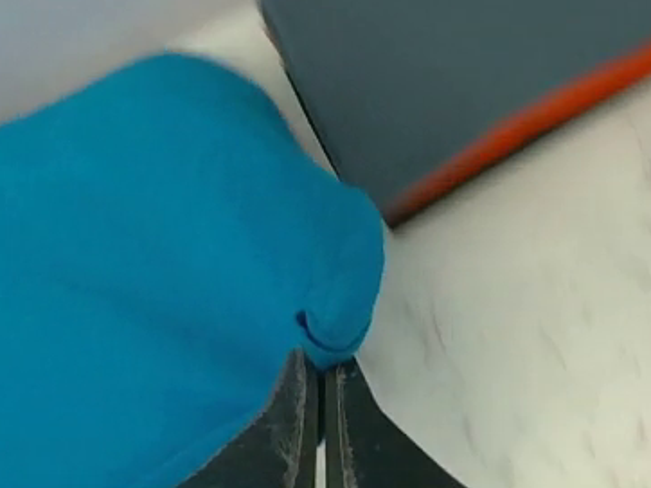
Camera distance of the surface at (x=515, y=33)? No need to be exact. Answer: ~46 cm
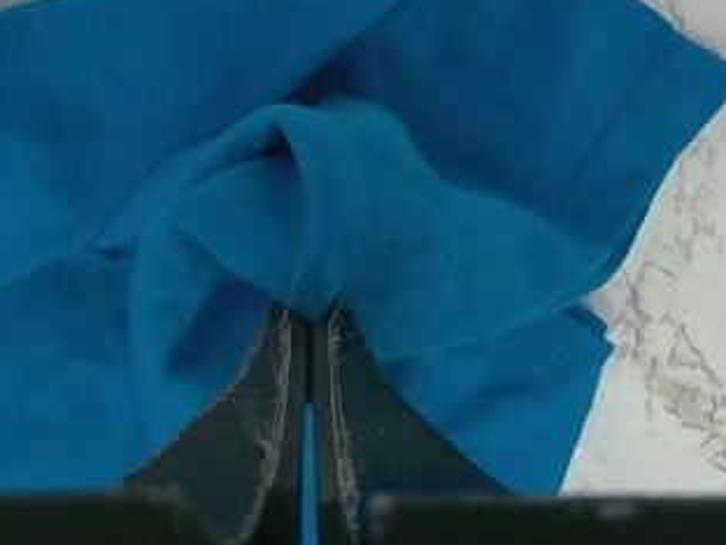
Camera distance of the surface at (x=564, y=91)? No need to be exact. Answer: ~24 cm
